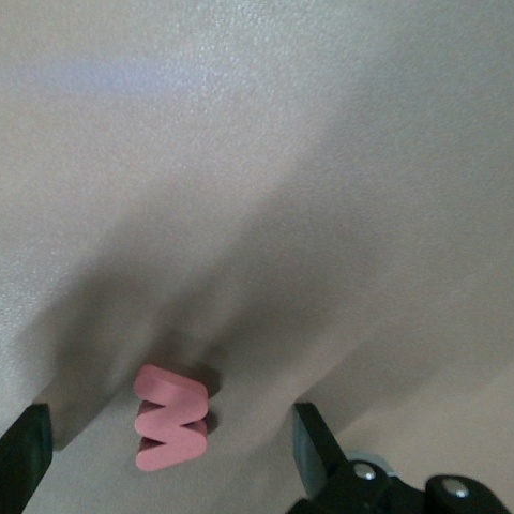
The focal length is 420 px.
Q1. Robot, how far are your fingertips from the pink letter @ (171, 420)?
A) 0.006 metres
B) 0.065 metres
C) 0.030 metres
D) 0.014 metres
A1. C) 0.030 metres

